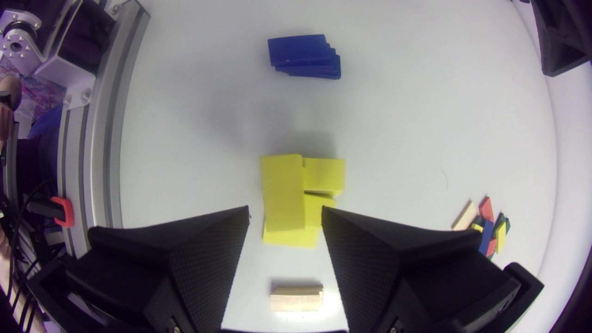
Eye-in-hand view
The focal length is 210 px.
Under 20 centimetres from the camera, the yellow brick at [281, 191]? yes
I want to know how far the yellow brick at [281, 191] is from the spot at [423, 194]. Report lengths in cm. 13.4
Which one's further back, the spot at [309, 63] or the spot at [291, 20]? spot at [291, 20]
